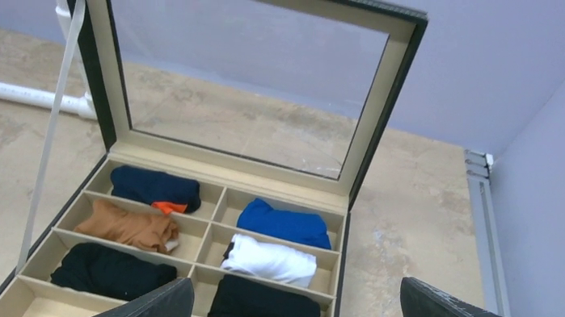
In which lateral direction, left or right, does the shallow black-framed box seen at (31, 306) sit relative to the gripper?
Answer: left
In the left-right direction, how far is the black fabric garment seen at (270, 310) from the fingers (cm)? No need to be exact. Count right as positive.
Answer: -3
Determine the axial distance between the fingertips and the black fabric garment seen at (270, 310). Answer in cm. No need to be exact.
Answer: 11
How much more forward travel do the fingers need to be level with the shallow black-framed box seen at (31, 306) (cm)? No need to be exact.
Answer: 12
